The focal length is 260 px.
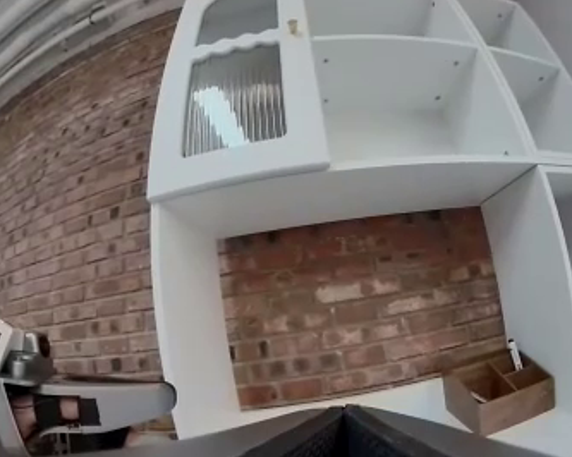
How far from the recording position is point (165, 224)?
0.446 meters

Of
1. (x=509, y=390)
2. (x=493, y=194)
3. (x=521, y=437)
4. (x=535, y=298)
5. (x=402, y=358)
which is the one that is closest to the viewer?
(x=521, y=437)

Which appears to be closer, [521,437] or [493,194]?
[521,437]

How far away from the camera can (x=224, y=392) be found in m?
0.495

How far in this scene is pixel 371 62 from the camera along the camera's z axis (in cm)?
54.7

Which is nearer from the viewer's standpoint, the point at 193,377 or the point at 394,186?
the point at 193,377

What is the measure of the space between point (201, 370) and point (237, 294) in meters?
0.257

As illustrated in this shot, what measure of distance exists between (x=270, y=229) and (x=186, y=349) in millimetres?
339

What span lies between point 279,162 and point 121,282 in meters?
0.660

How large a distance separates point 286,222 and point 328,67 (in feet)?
1.223

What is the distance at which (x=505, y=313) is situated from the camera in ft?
1.530

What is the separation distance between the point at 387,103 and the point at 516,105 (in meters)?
0.340

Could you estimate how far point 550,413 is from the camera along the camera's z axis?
260 millimetres

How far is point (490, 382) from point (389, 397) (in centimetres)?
24.3

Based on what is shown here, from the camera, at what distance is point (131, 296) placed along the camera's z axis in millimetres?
735

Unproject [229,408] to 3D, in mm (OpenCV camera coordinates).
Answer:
(-143, 387, 497)

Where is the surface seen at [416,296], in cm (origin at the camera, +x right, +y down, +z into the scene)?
(34.0, 17.3, 60.5)

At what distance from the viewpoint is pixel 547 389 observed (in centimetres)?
28.4

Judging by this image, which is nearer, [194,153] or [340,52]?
[194,153]

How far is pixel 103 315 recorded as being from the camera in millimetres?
737

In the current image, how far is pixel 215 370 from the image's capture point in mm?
488

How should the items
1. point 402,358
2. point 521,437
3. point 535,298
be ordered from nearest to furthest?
point 521,437 → point 535,298 → point 402,358

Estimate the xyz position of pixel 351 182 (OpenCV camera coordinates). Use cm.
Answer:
(11.2, -8.2, 44.8)
